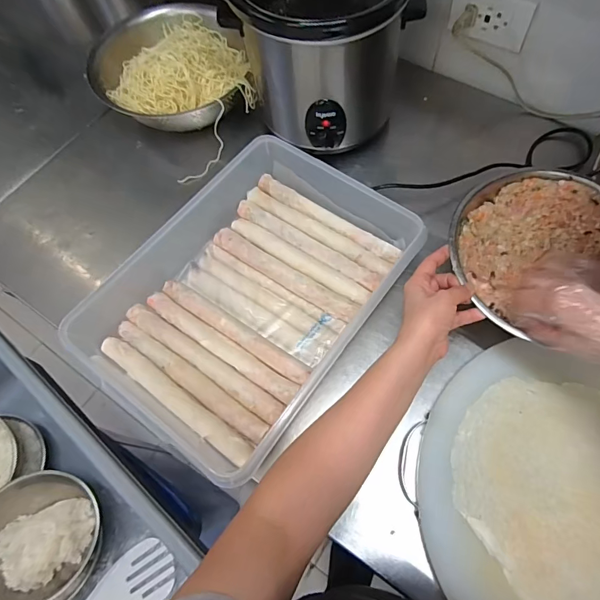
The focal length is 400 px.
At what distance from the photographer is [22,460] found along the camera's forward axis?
0.690 m

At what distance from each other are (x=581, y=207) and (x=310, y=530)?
1.545 feet

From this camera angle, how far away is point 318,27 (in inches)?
19.38

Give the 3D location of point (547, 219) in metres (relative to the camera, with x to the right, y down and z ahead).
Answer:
(0.304, -0.099, 0.464)

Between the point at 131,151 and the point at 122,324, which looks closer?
the point at 122,324

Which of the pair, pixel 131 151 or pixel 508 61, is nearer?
pixel 508 61

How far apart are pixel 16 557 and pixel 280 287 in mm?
530

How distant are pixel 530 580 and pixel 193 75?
0.768 m

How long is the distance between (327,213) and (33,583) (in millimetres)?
662

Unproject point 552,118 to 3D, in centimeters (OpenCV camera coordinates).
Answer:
(39.8, -28.4, 59.5)

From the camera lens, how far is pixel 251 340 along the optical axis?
478 mm

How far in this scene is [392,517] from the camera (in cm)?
43.1

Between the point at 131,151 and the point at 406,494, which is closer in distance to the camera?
the point at 406,494

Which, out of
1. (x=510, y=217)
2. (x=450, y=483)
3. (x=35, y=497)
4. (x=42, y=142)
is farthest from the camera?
(x=42, y=142)

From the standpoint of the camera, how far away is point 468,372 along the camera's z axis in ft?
1.544

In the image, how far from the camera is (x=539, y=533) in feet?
1.279

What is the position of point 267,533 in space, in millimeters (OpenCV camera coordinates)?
(-23, 176, 304)

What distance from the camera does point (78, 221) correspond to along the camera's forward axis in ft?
2.071

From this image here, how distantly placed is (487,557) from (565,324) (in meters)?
0.243

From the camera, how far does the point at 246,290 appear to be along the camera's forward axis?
0.528 m

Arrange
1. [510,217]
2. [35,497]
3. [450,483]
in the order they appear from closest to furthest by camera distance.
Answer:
[450,483]
[510,217]
[35,497]

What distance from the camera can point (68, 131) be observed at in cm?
75.7

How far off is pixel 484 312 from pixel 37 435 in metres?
0.743
